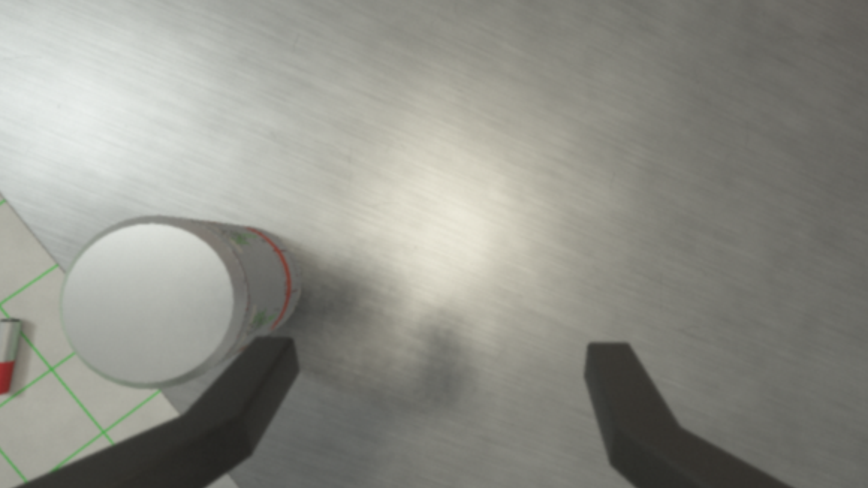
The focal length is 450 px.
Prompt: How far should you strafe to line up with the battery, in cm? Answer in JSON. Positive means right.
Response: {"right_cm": -27.6}

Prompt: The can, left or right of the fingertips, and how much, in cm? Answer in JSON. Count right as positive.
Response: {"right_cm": -12.0}

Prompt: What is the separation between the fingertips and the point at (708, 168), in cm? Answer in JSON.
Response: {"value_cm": 31.7}

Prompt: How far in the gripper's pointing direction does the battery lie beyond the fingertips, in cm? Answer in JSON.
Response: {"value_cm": 12.5}

